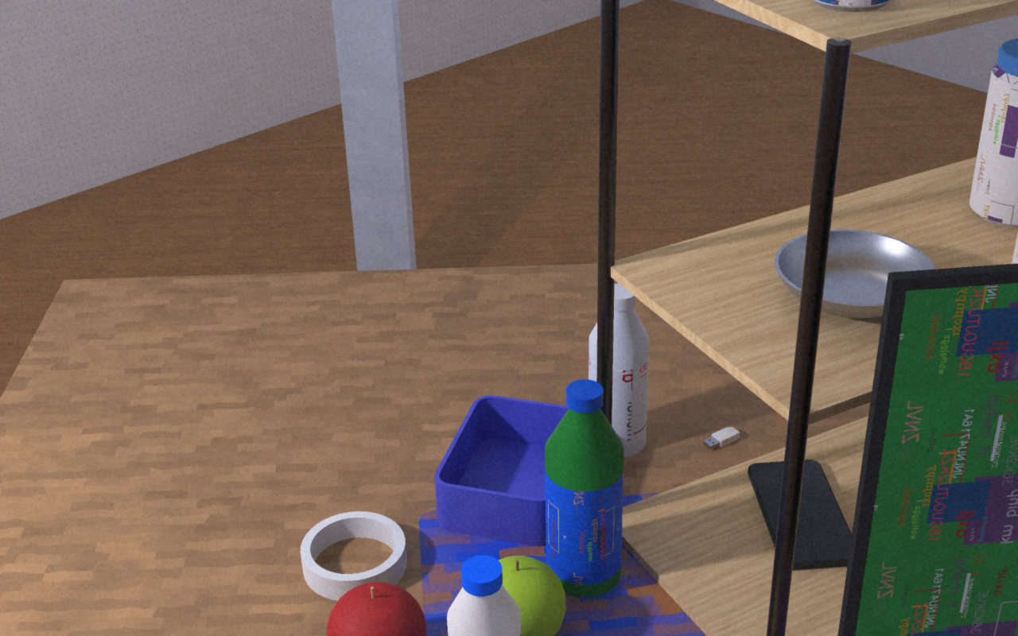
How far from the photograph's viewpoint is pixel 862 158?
3.366 m

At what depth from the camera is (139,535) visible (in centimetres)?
125.2

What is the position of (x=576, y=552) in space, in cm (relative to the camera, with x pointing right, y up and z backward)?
(5.7, -19.9, -113.9)

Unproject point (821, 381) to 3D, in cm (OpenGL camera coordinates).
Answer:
(22.2, -4.5, -95.2)

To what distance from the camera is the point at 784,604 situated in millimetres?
996

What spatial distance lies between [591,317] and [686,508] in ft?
1.205

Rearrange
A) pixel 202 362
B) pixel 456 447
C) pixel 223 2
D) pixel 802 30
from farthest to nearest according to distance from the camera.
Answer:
1. pixel 223 2
2. pixel 202 362
3. pixel 456 447
4. pixel 802 30

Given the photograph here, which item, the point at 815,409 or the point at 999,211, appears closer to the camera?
the point at 815,409

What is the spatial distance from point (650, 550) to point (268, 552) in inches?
13.67

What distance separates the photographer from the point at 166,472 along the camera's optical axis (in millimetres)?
1332

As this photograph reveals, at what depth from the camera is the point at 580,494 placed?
1.106 m

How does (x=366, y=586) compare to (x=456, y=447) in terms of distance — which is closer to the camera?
(x=366, y=586)

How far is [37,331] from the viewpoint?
1568 mm

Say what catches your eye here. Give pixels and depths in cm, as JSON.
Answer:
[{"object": "bottle", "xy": [584, 495], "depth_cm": 110.6}]

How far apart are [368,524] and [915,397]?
57.9cm

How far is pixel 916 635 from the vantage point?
0.919 metres

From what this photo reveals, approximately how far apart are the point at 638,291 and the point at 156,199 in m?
2.416

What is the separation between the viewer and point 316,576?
1166 millimetres
